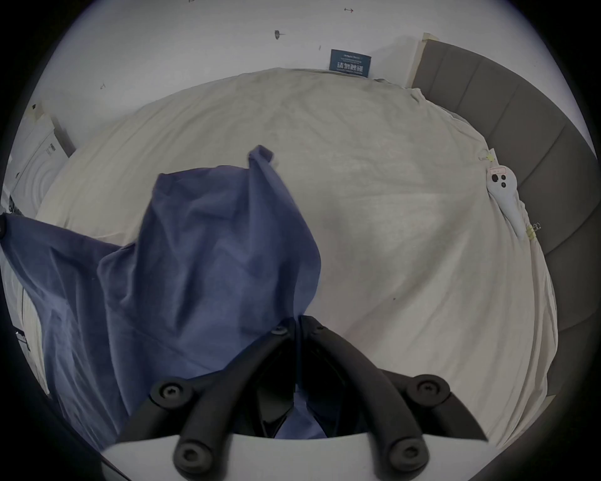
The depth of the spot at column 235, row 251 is 0.132 m.
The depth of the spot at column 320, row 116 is 0.230 m.
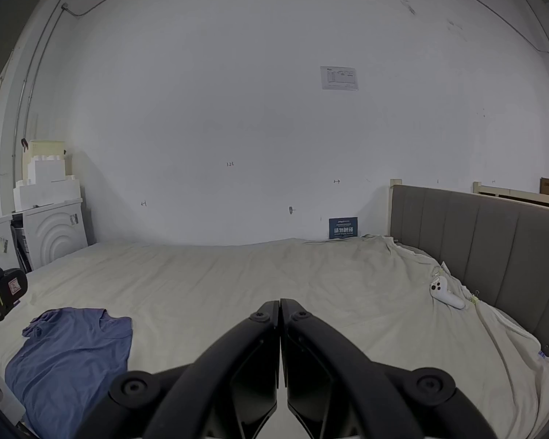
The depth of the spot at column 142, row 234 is 1.269 m.
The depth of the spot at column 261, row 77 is 1.032 m.
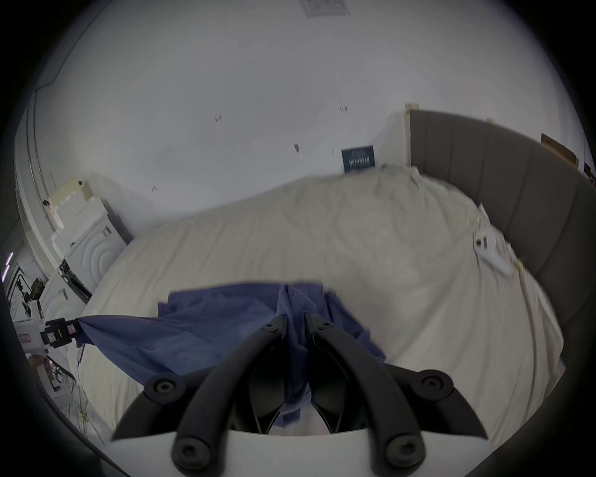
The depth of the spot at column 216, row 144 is 0.782 m.
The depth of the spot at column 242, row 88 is 0.614 m.
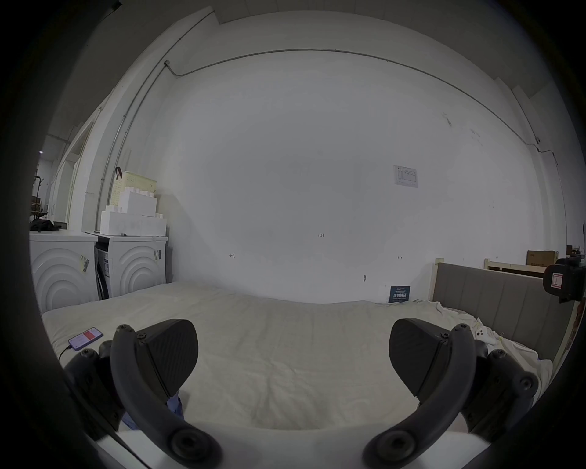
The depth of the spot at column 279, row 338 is 0.622 m.
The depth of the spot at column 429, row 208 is 1.104 m.
